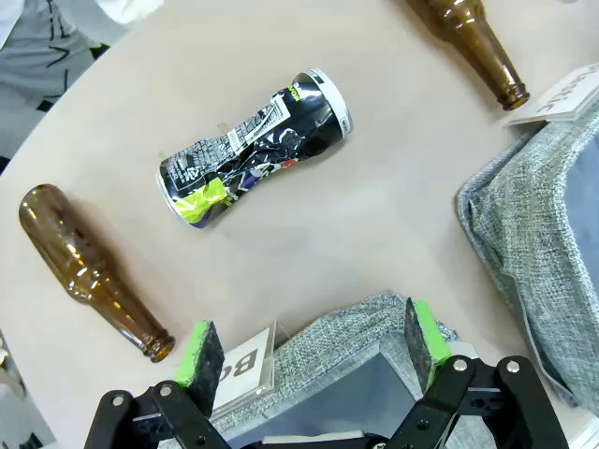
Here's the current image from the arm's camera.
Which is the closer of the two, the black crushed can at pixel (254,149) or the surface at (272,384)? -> The surface at (272,384)
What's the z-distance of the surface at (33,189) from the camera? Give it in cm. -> About 23.8 cm
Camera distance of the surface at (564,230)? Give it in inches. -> About 4.6 in
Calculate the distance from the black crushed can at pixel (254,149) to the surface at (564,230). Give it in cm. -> About 18.2 cm
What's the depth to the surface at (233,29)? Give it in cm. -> About 27.4 cm
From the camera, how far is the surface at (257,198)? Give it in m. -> About 0.254 m
